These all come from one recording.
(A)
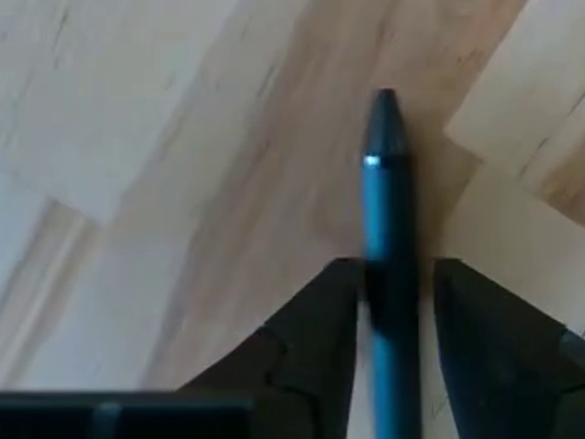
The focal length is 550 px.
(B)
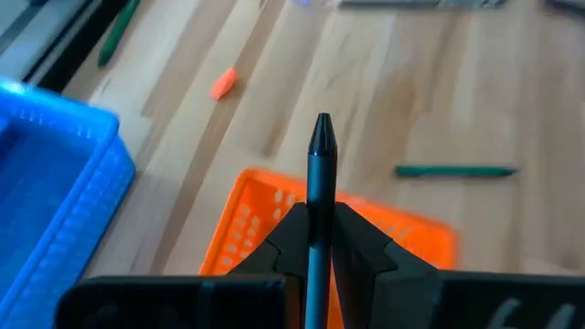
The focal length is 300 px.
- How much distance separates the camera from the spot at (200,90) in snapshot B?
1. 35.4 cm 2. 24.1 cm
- 2
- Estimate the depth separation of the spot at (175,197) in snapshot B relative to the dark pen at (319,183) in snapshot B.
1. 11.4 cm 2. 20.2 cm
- 1
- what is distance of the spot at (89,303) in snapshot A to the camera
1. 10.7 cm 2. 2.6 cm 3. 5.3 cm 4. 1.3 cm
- 1
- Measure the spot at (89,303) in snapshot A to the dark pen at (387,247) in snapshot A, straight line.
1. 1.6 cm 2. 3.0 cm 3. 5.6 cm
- 3
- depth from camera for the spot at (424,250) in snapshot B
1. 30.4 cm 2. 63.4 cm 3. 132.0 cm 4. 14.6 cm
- 4
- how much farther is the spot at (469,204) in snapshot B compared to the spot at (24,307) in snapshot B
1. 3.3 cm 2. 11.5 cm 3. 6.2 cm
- 3
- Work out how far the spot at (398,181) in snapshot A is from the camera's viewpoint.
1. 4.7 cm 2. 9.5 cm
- 2
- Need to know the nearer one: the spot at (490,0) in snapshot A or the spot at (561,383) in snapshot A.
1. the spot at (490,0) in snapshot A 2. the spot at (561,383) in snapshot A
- 2
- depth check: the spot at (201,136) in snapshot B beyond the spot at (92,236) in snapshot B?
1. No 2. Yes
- 2
